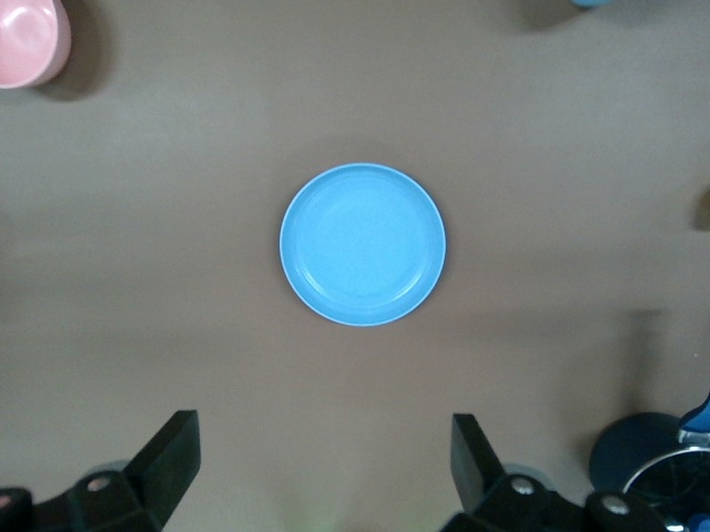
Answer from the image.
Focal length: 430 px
Input: How much should the claw move across and up or down to aim at the blue plate at (363,238) in cm? Digits only. Use signs: + is right and down.
Output: [2.1, -5.3]
Input: Where along the depth axis is the blue plate at (363,238), counting from the camera in cm? Digits only.
Output: 52.7
